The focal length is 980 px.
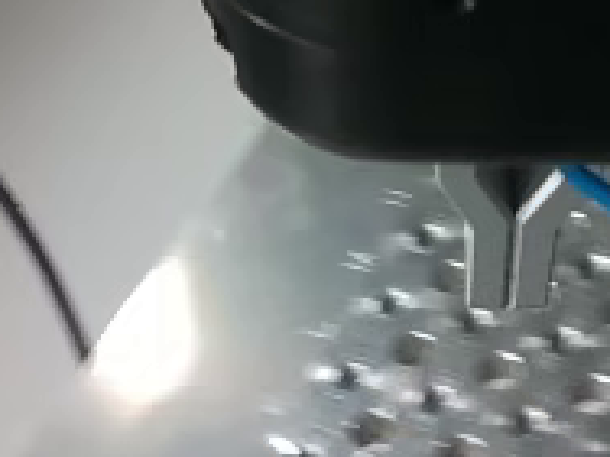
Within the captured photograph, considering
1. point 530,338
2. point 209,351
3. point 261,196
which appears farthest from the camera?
point 261,196

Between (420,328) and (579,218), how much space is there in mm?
44

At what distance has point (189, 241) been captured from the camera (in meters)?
0.251

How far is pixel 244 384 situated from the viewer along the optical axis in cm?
21.6

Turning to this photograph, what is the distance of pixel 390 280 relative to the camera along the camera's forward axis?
22.3 centimetres

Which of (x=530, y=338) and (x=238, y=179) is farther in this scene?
(x=238, y=179)

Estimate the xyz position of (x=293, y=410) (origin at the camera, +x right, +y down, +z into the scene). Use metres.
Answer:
(-0.002, 0.038, 0.208)

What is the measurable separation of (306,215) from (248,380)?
0.156 ft

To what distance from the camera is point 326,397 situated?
8.17 inches

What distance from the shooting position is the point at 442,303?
214 millimetres

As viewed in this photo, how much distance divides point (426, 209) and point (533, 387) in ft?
0.188

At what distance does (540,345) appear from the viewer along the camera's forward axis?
20.0 cm

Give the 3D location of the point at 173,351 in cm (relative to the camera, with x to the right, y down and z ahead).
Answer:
(-2.9, 2.8, 22.9)

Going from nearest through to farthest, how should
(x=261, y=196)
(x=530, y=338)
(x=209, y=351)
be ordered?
(x=530, y=338), (x=209, y=351), (x=261, y=196)

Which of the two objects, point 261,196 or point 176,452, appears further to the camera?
point 261,196

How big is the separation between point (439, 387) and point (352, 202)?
0.060m

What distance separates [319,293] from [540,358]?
0.180ft

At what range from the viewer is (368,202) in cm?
24.2

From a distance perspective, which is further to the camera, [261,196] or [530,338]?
[261,196]

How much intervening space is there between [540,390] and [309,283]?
0.204ft

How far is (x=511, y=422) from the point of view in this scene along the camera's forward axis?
0.190 metres

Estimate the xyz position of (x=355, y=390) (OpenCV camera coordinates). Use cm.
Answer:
(1.0, 3.4, 20.6)

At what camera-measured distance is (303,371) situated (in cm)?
21.4
